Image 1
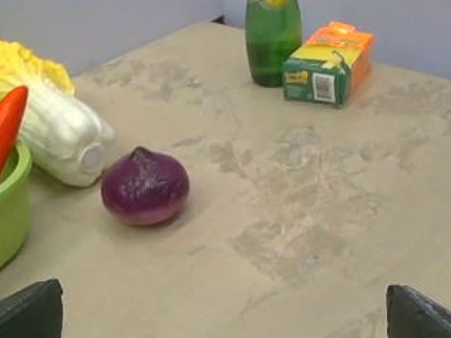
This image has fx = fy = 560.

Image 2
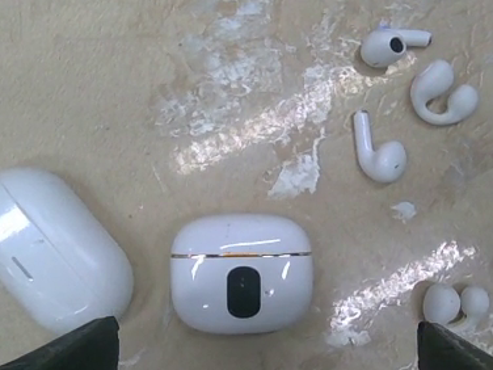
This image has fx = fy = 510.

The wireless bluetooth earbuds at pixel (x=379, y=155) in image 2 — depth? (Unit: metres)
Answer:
0.204
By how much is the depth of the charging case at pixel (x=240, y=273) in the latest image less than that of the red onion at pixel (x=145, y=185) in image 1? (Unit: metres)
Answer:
0.275
